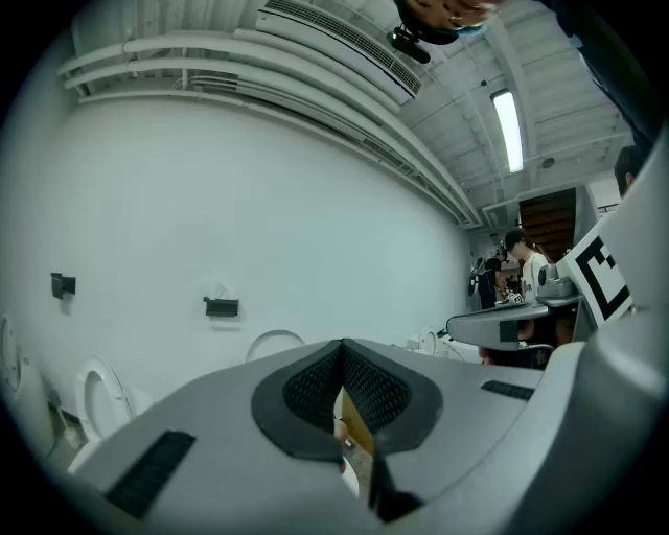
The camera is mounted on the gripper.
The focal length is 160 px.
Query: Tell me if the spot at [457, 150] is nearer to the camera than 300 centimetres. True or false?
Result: true
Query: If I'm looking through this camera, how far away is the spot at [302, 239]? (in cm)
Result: about 97.8 centimetres
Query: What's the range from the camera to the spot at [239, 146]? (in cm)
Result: about 79.1 centimetres
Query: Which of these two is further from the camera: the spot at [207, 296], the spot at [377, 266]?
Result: the spot at [377, 266]
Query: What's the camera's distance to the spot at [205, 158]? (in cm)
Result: about 67.5 centimetres
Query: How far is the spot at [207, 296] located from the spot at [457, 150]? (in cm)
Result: about 262.2 centimetres
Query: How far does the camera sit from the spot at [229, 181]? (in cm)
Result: about 75.9 centimetres
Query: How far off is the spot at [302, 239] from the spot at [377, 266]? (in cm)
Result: about 67.3 centimetres
